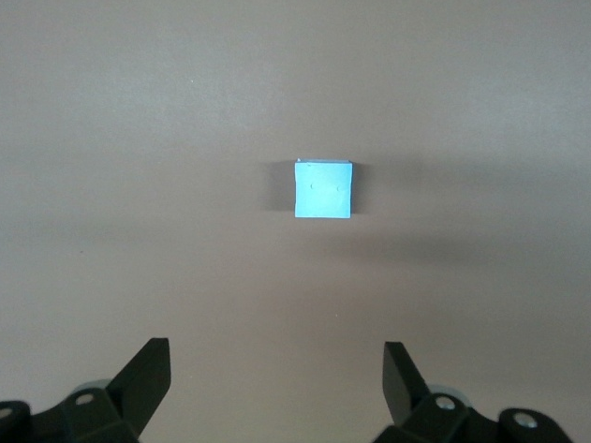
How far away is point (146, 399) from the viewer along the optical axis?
129mm

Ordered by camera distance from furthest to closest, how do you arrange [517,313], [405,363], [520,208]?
[517,313] > [520,208] > [405,363]

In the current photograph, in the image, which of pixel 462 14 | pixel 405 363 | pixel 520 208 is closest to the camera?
pixel 405 363

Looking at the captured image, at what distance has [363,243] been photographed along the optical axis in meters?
0.463

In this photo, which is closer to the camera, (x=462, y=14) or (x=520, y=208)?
(x=462, y=14)

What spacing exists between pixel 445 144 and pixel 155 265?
400mm

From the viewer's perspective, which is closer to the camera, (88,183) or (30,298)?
(88,183)

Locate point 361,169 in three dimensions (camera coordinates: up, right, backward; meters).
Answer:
(0.063, 0.081, -0.442)

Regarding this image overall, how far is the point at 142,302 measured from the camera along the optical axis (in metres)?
0.499

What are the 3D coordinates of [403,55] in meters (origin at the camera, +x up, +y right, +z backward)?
(0.188, 0.122, -0.409)

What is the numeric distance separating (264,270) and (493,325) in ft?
1.035

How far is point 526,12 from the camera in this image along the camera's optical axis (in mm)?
392

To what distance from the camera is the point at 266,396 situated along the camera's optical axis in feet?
1.722

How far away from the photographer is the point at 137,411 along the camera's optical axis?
12.2 cm

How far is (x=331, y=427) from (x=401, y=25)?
544 millimetres

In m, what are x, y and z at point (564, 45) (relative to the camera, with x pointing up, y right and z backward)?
(0.195, 0.298, -0.398)

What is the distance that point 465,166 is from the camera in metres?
0.434

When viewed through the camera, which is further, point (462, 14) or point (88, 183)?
point (88, 183)

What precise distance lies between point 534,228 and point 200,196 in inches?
16.56

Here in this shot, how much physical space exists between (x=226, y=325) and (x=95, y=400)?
0.410m

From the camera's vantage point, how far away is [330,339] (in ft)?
1.633

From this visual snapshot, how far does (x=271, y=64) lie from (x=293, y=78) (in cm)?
3.0

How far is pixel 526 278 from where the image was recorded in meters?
0.462
